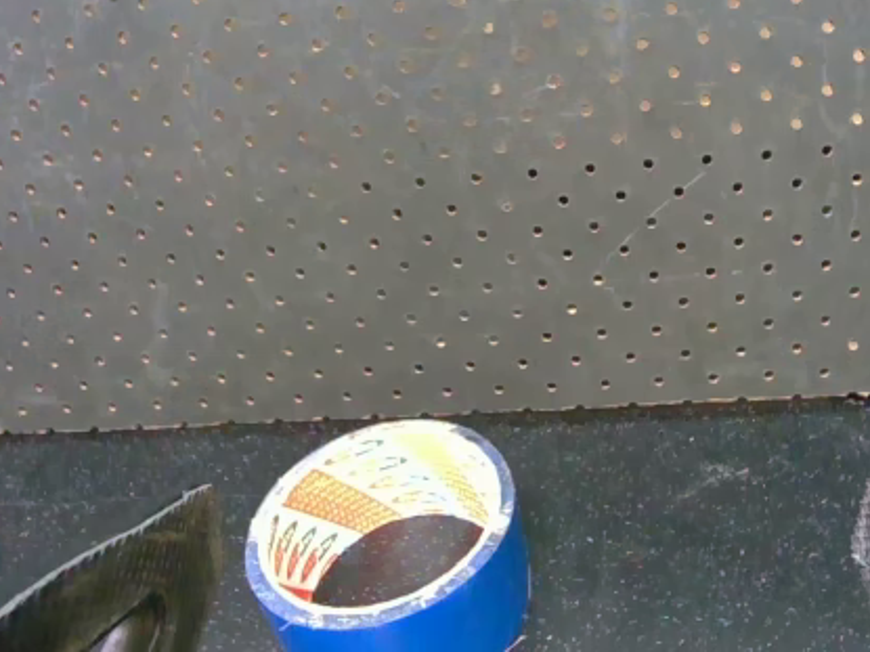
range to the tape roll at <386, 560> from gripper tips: 20.4 cm
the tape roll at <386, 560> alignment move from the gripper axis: left: 6.4 cm and down: 15.6 cm
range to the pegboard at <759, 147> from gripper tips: 23.7 cm
